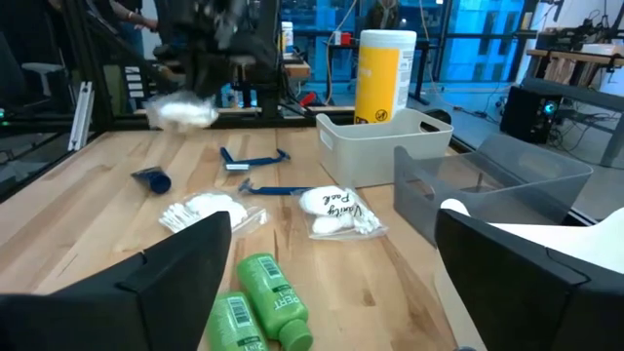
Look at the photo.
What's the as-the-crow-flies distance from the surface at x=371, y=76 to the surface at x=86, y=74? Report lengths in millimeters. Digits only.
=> 570
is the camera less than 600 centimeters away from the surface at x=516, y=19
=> Yes.
